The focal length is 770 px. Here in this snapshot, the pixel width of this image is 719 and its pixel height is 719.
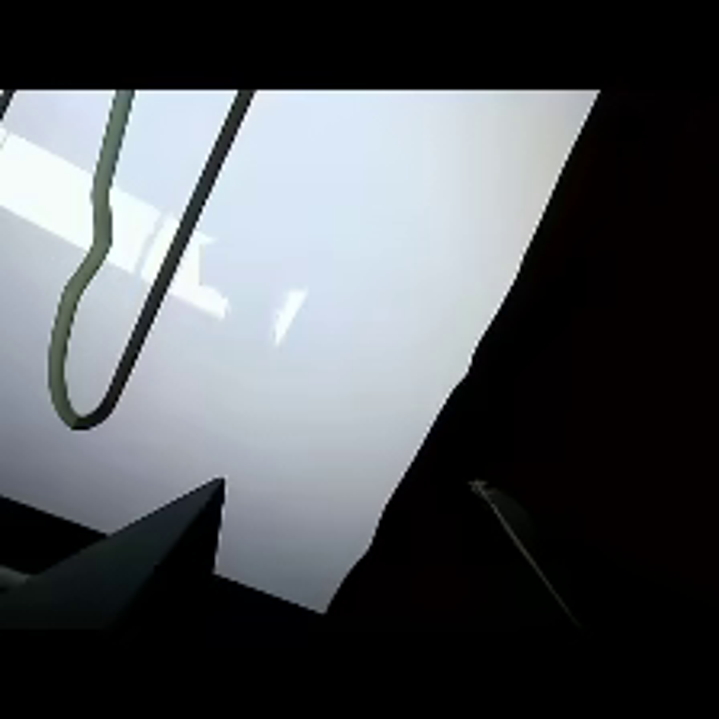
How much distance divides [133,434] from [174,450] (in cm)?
2.6

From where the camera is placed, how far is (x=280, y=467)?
46.8 cm

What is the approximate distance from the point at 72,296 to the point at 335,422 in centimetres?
16.7

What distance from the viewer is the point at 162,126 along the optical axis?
0.409 meters

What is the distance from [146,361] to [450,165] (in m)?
0.204

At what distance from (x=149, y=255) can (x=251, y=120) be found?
92 millimetres

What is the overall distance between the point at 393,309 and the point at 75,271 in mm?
179

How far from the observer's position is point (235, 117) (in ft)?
1.342

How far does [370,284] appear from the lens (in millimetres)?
441

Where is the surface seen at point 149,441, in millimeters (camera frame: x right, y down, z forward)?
(-109, 42, 454)

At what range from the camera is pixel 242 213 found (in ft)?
1.387

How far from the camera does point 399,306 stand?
0.446m

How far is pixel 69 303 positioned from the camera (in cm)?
43.1

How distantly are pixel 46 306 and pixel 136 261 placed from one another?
56 mm

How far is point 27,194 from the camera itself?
411 mm

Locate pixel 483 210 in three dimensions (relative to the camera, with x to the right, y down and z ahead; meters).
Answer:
(0.083, -0.090, 0.434)

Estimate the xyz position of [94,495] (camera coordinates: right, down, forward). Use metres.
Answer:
(-0.144, 0.075, 0.460)

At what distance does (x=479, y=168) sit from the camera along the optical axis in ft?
1.403
